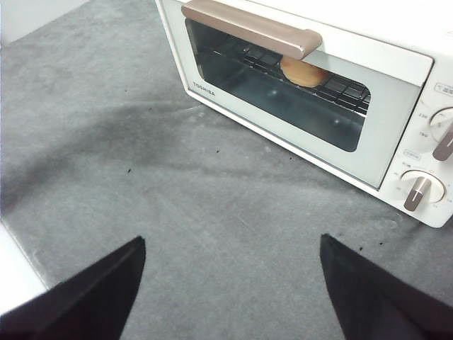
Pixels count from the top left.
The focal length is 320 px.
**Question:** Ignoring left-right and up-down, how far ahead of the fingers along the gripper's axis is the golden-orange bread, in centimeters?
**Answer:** 26.0 centimetres.

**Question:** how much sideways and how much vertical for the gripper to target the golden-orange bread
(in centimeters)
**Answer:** Right by 7.3 centimetres, up by 4.4 centimetres.

